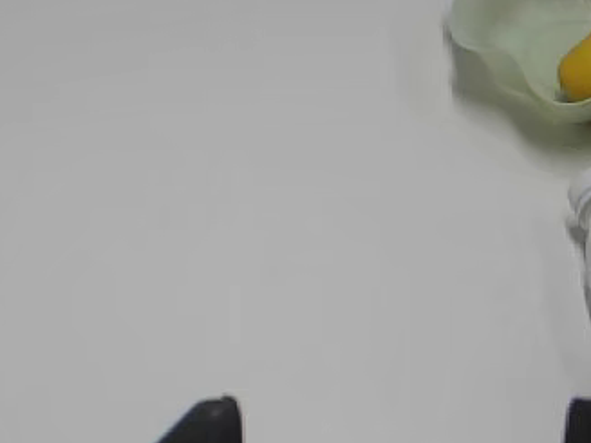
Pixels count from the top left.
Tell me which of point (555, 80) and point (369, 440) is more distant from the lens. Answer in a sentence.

Point (555, 80) is the more distant one.

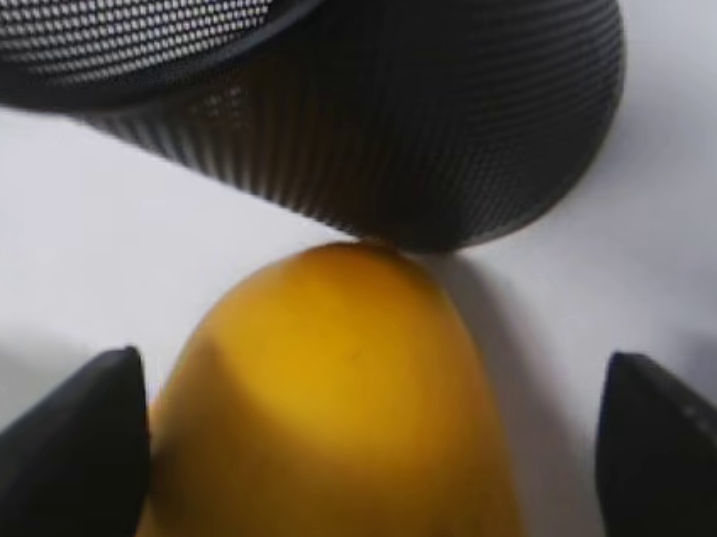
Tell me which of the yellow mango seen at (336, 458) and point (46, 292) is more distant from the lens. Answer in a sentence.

Point (46, 292) is the more distant one.

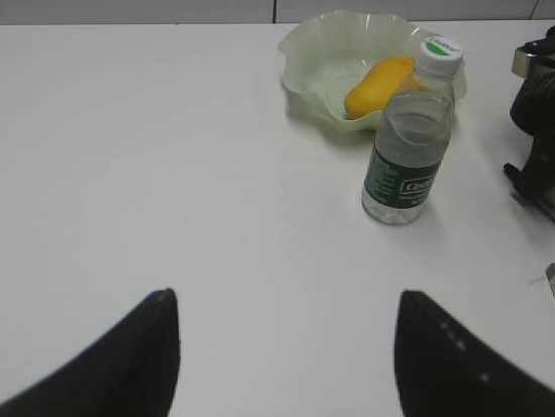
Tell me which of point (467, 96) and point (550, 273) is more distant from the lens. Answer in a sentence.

Point (467, 96) is the more distant one.

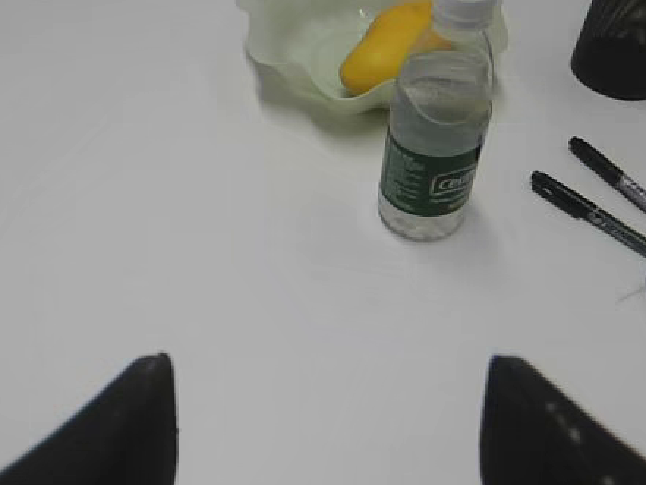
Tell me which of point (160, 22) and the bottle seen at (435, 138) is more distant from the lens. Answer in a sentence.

Point (160, 22) is the more distant one.

